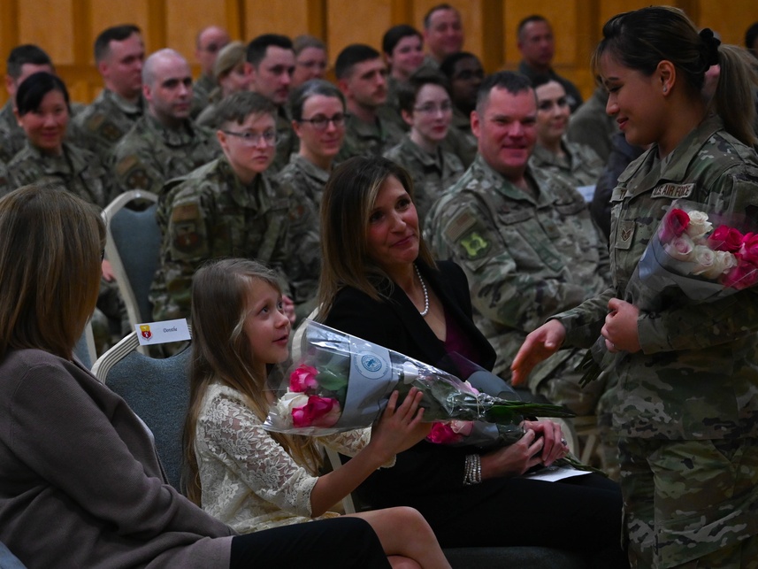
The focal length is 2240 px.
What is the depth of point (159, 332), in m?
4.76
